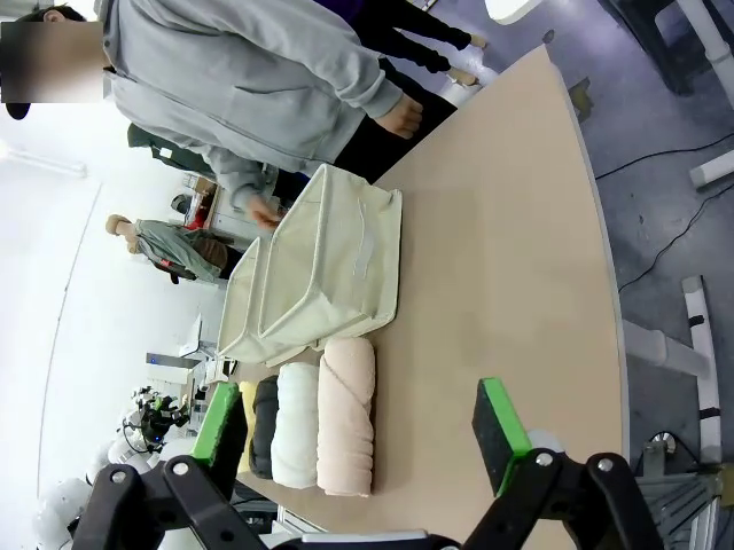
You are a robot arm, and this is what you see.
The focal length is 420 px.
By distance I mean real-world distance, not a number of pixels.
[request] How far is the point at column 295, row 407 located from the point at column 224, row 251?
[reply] They're about 232.1 centimeters apart.
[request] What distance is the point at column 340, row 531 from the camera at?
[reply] 55.4 centimeters or so.
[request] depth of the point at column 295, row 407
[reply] Roughly 65.6 centimeters from the viewpoint.
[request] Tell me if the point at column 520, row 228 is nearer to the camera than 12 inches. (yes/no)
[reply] no
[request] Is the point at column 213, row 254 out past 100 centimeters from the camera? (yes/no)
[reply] yes
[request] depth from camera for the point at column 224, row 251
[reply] That's 276.2 centimeters.
